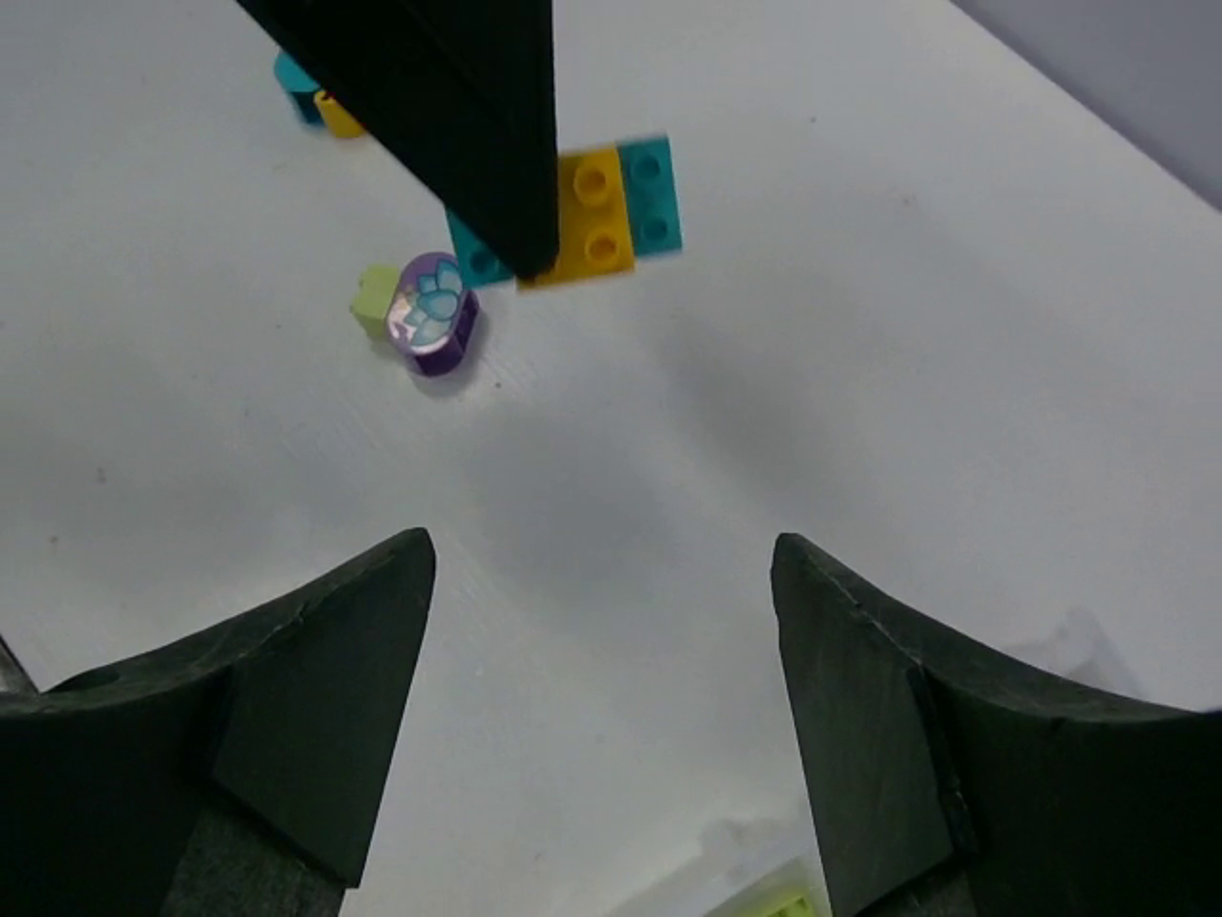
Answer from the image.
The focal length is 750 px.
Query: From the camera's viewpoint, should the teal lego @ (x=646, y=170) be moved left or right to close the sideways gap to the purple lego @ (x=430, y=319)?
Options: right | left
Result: left
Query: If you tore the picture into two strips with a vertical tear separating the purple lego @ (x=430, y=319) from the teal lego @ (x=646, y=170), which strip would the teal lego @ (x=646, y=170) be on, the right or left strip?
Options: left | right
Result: right
